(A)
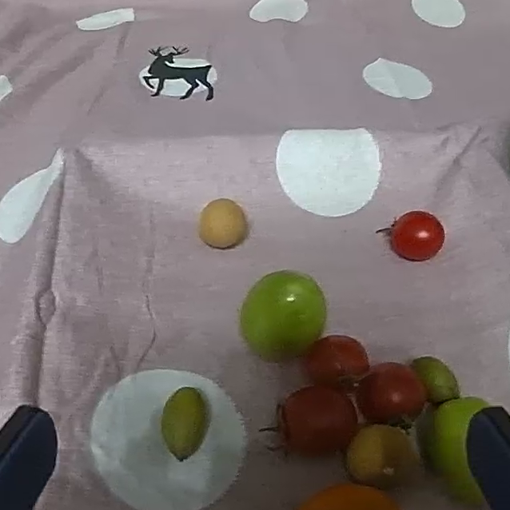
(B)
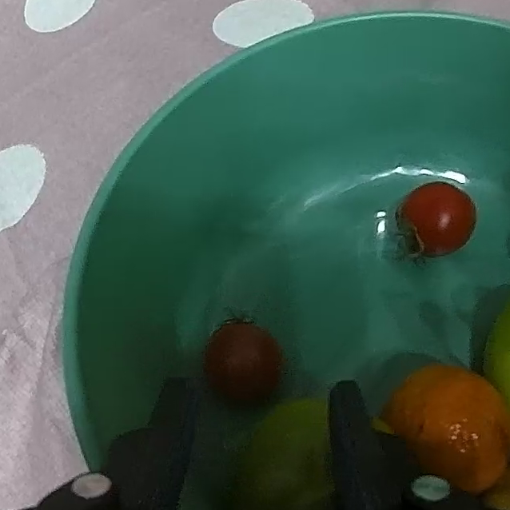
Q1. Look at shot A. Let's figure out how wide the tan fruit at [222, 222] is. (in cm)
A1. 2.8

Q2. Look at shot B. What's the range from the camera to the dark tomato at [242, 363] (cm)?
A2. 16.4

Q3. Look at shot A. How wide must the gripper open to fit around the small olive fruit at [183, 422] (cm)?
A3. 2.0

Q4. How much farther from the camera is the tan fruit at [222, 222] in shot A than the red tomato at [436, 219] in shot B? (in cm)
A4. 8.7

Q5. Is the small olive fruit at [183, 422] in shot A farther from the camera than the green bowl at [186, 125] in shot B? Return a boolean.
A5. true

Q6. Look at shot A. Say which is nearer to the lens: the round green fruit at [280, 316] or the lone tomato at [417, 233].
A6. round green fruit

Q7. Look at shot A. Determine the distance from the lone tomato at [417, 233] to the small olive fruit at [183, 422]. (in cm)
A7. 16.2

